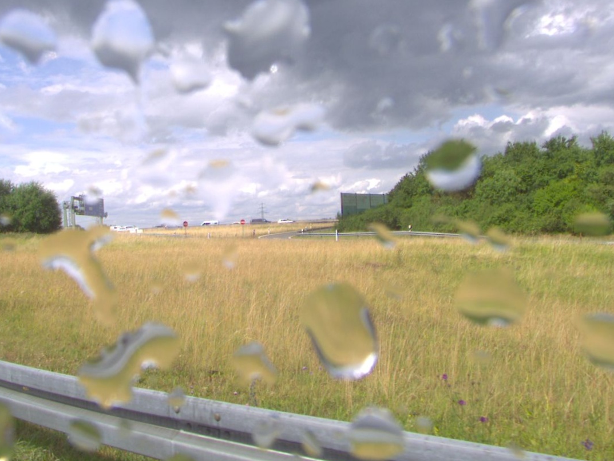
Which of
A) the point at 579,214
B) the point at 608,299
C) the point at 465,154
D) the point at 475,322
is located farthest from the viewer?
the point at 465,154

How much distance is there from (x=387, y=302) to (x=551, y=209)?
4353cm

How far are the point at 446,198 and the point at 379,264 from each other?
151 ft

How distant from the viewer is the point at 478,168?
213 ft

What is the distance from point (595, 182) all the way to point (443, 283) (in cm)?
3965

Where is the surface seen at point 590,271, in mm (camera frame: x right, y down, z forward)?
(11405, 1612, 24843)

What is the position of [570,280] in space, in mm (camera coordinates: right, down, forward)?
(9315, 1744, 21765)

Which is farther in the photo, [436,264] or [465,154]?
[465,154]

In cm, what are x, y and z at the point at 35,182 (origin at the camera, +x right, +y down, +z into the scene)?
(-3587, -616, 7016)

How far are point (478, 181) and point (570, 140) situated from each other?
955 cm

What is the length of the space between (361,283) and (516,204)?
1777 inches

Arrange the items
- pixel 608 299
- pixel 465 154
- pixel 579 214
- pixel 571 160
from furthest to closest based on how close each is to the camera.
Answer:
pixel 465 154 > pixel 571 160 > pixel 579 214 > pixel 608 299

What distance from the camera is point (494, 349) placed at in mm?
8540

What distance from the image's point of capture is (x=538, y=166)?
2484 inches

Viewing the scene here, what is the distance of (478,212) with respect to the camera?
193 ft

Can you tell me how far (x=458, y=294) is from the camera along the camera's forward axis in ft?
58.6

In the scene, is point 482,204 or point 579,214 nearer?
point 579,214

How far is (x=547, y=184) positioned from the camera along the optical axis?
194ft

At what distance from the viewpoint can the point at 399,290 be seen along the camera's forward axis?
1801 cm

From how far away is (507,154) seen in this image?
73.8 meters

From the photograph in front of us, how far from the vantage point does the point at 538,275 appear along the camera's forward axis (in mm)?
22025

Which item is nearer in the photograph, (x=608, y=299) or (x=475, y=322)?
(x=475, y=322)

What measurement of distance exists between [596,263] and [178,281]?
19891mm
